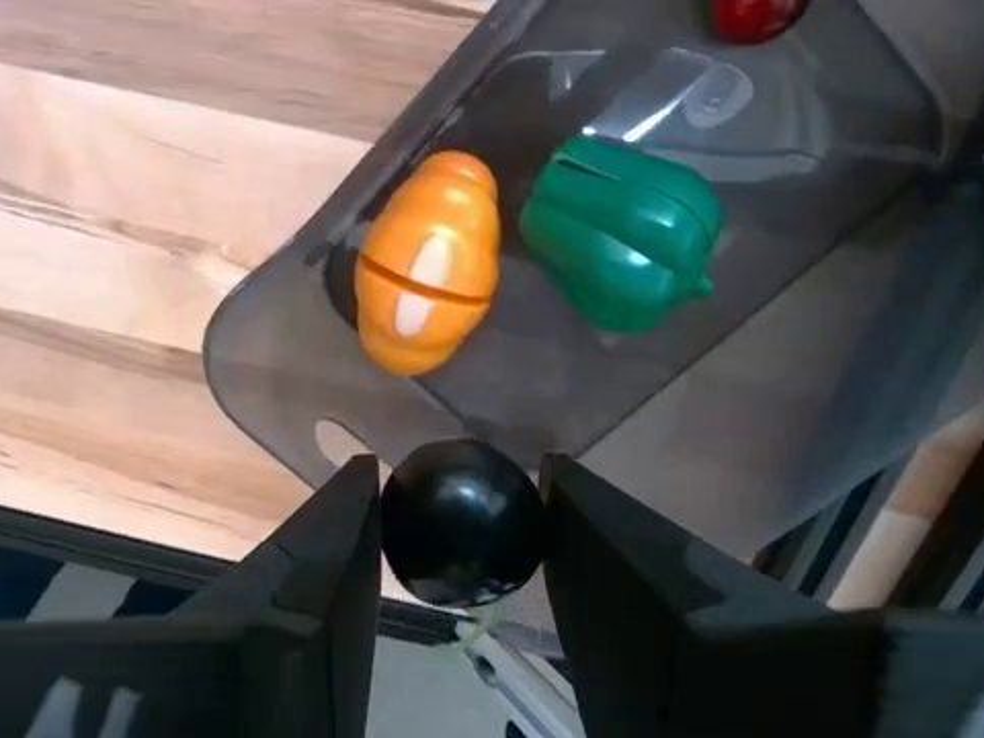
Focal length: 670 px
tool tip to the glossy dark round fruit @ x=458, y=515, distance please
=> 1.9 cm
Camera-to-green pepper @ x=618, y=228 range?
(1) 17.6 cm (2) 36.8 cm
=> 1
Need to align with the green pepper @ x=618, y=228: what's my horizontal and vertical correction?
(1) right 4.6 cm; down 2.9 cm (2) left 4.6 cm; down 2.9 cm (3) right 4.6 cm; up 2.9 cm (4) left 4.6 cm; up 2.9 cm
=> 3
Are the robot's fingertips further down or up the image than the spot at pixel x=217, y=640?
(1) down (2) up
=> 2
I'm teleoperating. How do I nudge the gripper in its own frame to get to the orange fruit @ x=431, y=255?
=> left 0.3 cm; up 1.9 cm; forward 9.6 cm
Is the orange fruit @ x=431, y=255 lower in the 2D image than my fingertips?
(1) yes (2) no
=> 2
